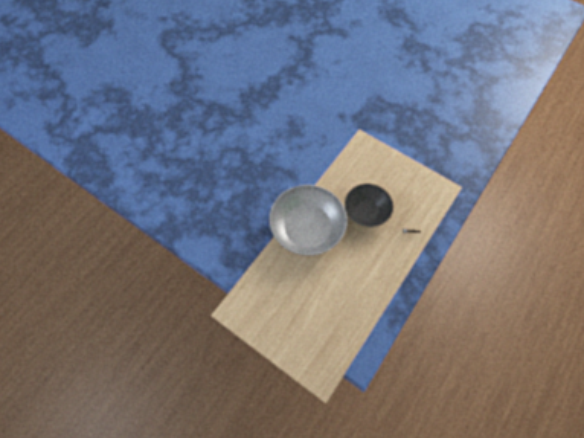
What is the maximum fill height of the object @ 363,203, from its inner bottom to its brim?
approx. 2.2 centimetres
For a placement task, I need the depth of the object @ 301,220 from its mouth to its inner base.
approx. 3.0 centimetres
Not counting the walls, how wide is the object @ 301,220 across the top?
approx. 13.3 centimetres
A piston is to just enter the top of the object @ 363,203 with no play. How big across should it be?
approx. 8.5 centimetres
